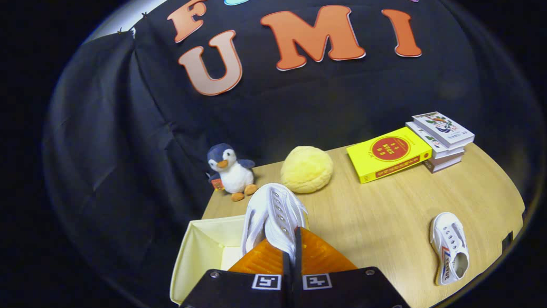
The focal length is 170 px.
Give me the range from the camera to the yellow plush ball seen at (307, 169). Use mm.
Answer:
approximately 467mm
Need depth of the penguin toy seen at (230, 170) from the camera. Use mm.
Answer:
approximately 572mm
What is the true 3D distance from the open cream storage box seen at (196, 256) to the yellow plush ball seen at (307, 169) (mm)?
Answer:
approximately 386mm
Estimate the distance from the camera to the surface at (189, 211). Use mm.
Answer:
approximately 911mm
How much further from the camera does the surface at (332, 220) appear to be than the open cream storage box seen at (196, 256) (mm)?
Answer:
approximately 92mm
the depth at the wooden counter seen at (386, 219) (mm)?
Answer:
approximately 321mm
In this image, is the surface at (423, 117) over 1000mm away from the camera?
Answer:
no
